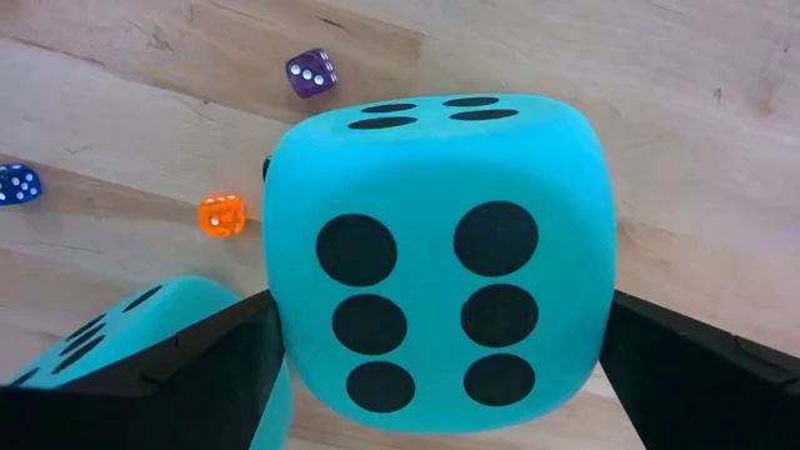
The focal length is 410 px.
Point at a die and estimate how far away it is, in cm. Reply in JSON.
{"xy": [438, 258], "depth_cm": 8.6}
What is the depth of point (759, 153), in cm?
15.2
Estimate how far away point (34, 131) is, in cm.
16.1
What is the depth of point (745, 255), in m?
0.169
